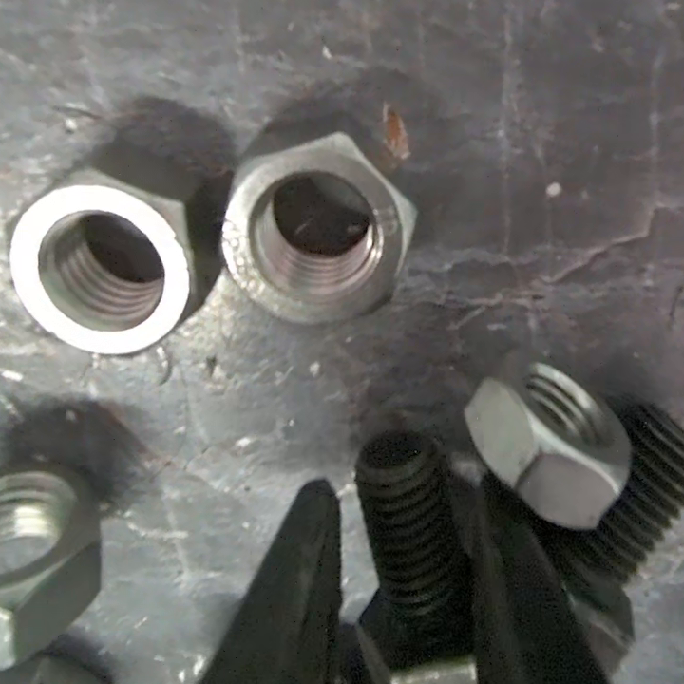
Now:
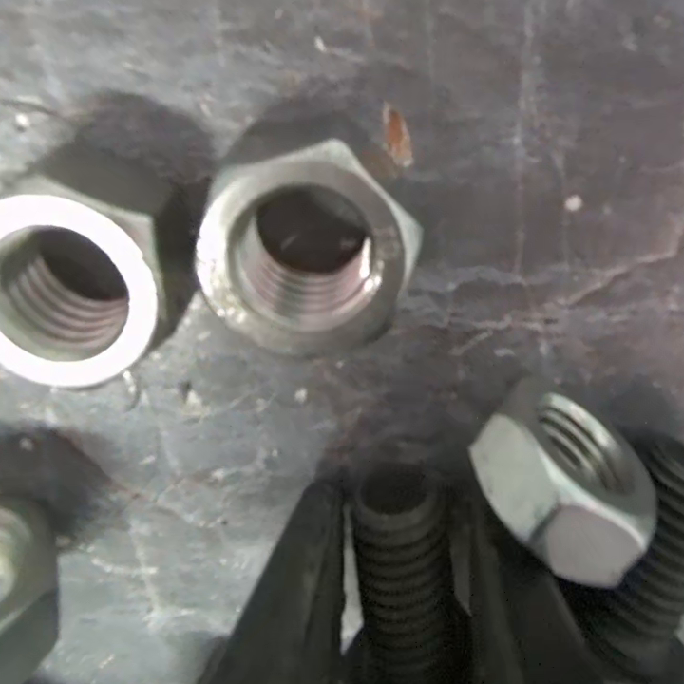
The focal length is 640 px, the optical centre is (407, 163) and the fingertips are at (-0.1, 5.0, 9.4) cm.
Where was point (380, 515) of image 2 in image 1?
[380, 471]
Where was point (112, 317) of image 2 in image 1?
[149, 295]
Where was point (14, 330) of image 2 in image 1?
[64, 303]
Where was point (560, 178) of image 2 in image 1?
[541, 166]
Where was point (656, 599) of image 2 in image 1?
[632, 542]
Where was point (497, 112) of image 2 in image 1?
[483, 109]
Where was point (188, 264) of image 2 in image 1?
[214, 245]
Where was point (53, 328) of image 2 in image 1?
[97, 303]
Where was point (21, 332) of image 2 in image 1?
[70, 306]
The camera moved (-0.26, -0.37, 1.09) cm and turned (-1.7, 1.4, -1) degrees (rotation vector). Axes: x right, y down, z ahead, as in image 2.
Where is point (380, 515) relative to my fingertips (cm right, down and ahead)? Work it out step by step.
Match in image 1: (380, 471)
Lens distortion: small
Without the rotation = (380, 471) rotated by (1.7, -1.4, 1) degrees = (360, 448)
Parallax in y = 448 - 515 = -67 px
Pixels from centre = 448 - 163 = 285 px
Depth = (focal length · move down - pixels from centre · move ahead) / parallax = (640 · (-0.37) - 285 · 1.09) / (-67) = (-236.8 - 310.65) / (-67) = -547.45 / (-67) = 8.2 cm
Right of the camera ≈ -0.3 cm
Down from the camera ≈ 4.2 cm
Offset = (right, down, depth) - fingertips = (-0.3, 4.2, 8.2) - (-0.1, 5.0, 9.4) = (-0.2, -0.8, -1.2) cm
Between the fingers? maybe
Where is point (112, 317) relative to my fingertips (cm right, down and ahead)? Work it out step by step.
Match in image 1: (149, 295)
Lens distortion: small
Without the rotation = (149, 295) rotated by (1.7, -1.4, 1) degrees = (130, 272)
Parallax in y = 272 - 317 = -45 px
Pixels from centre = 272 - 163 = 109 px
Depth = (focal length · move down - pixels from centre · move ahead) / parallax = (640 · (-0.37) - 109 · 1.09) / (-45) = (-236.8 - 118.81) / (-45) = -355.61 / (-45) = 7.9 cm
Right of the camera = (x - centre x) · depth / focal length = (112 - 407) · 7.9 / 640 = -3.6 cm
Down from the camera = (y - centre y) · depth / focal length = (317 - 163) · 7.9 / 640 = 1.9 cm
Offset = (right, down, depth) - fingertips = (-3.6, 1.9, 7.9) - (-0.1, 5.0, 9.4) = (-3.5, -3.1, -1.5) cm
Between the fingers? no
